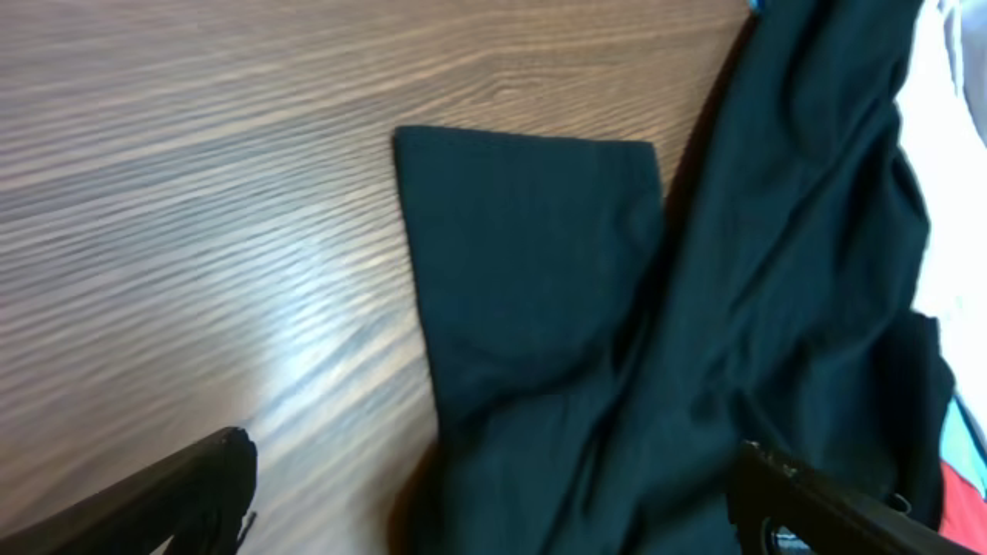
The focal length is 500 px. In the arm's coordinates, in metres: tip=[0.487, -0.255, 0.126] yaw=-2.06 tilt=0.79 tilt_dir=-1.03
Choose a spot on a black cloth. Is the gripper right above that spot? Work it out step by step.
Black cloth: at (611, 376)
Going straight down, the gripper lands at: (349, 414)
Offset right in the image: about 0.138 m
Offset up in the image: about 0.017 m
Image right, in the arm's axes = (cos(yaw), sin(yaw)) = (cos(-2.06), sin(-2.06)) = (-0.470, -0.883)
Image up, in the arm's axes = (-sin(yaw), cos(yaw)) = (0.883, -0.470)
Move = offset right * image right + offset up * image up = 0.138 * (-0.470, -0.883) + 0.017 * (0.883, -0.470) = (-0.050, -0.130) m
Goal = tip + move = (0.487, -0.255) + (-0.050, -0.130) = (0.437, -0.385) m
Distance to move = sqrt((-0.050)^2 + (-0.130)^2) = 0.139 m
Lined up (within 0.02 m)? 0.139 >= 0.02, so no
